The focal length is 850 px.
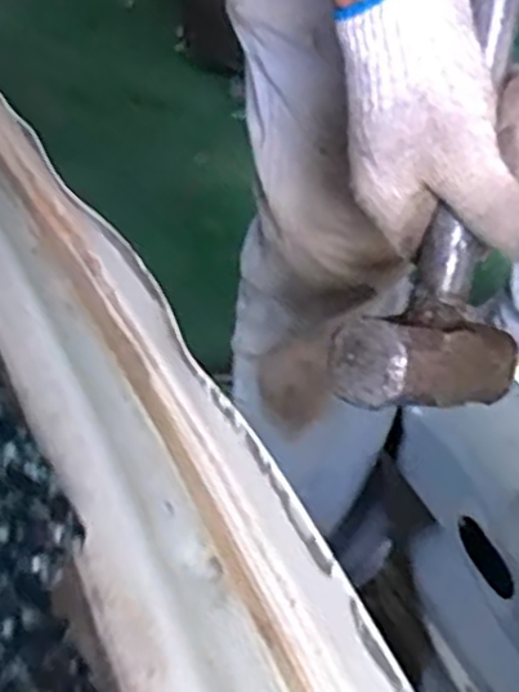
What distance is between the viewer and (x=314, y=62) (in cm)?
44.6

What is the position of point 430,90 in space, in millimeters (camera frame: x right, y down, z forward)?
(72, -106, 354)

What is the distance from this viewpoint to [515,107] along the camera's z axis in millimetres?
387

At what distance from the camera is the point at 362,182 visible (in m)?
0.39

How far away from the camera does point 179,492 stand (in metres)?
0.15

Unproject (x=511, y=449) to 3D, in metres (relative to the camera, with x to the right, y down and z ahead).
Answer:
(0.175, 0.071, 0.575)

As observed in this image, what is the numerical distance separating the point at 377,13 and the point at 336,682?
300 millimetres

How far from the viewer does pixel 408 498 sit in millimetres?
706

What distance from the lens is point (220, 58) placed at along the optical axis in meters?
1.48

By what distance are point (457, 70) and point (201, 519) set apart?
0.882 ft

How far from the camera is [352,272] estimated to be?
50.0 centimetres

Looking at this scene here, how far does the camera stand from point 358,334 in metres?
0.38

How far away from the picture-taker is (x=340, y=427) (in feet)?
1.94

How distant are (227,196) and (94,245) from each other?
1.05 meters

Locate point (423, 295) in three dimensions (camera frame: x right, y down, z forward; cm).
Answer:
(7.8, -2.4, 39.9)

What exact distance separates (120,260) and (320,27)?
0.29m
